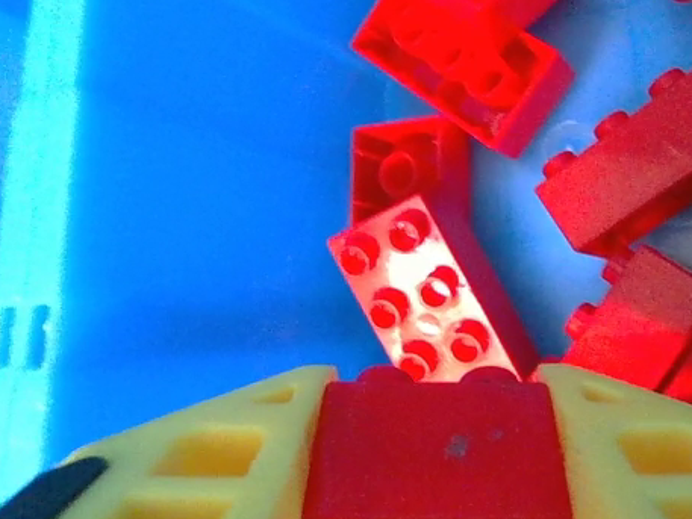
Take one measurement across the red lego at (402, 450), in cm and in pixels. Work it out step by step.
True size ≈ 3.0 cm
Edges: (312, 450), (561, 450)
Size in pixels = 561 - 312 = 249 px
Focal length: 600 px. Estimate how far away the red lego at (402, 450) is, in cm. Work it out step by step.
Distance from the camera = focal length * true size / size in pixels = 600 * 3.0 / 249 = 7.2 cm
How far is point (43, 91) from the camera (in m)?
0.12
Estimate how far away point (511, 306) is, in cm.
16.8
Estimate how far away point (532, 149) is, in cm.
18.1
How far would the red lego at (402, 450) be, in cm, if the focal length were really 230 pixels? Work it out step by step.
Distance from the camera = focal length * true size / size in pixels = 230 * 3.0 / 249 = 2.8 cm
